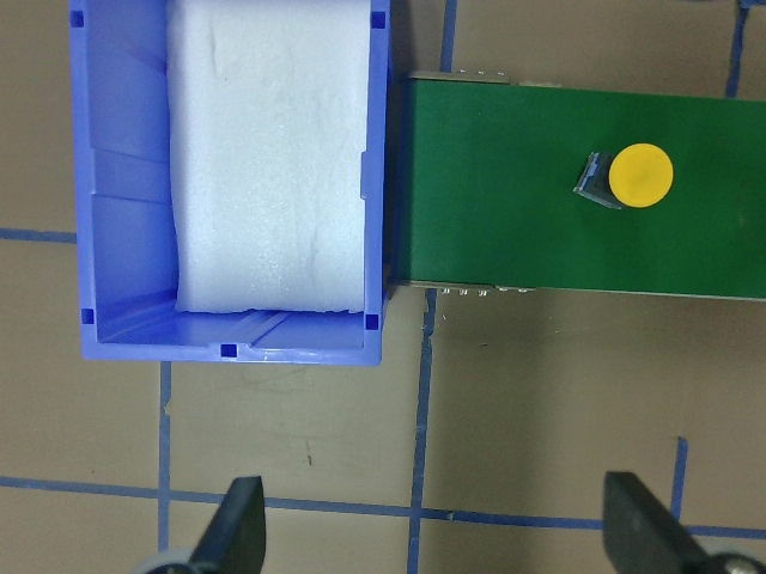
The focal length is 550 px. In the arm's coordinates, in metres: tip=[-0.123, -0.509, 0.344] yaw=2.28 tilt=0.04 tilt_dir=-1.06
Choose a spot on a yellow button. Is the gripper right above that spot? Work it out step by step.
Yellow button: at (642, 168)
Where the gripper would land: (414, 316)
Error right in the picture ≈ 0.159 m
Error up in the picture ≈ 0.118 m
Picture right, in the arm's axes = (cos(yaw), sin(yaw)) = (cos(2.28), sin(2.28)) = (-0.651, 0.759)
Picture up, in the arm's axes = (-sin(yaw), cos(yaw)) = (-0.759, -0.651)
Move = error right · picture right + error up · picture up = 0.159 · (-0.651, 0.759) + 0.118 · (-0.759, -0.651) = (-0.193, 0.044) m
New position = tip + move = (-0.123, -0.509) + (-0.193, 0.044) = (-0.316, -0.465) m
Distance to move = √((-0.193)² + 0.044²) = 0.198 m
Lined up (within 0.02 m)? 0.198 ≥ 0.02, so no
